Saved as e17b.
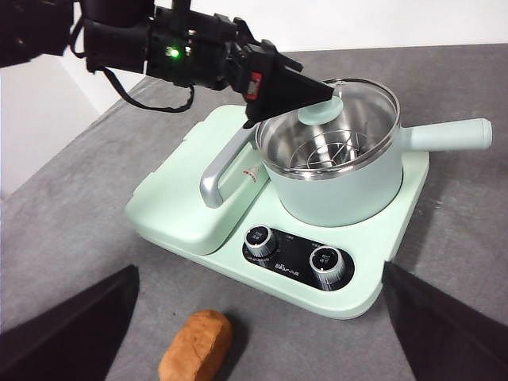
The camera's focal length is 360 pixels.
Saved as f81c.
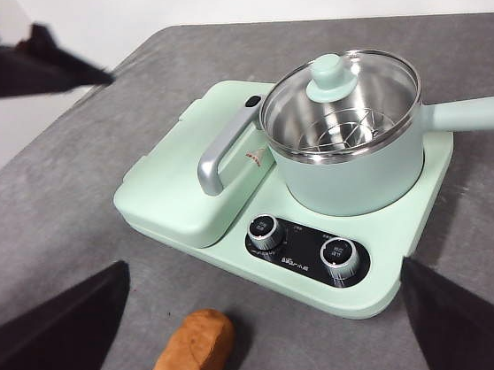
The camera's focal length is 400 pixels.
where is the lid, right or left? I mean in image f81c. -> right
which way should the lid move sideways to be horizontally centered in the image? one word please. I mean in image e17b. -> left
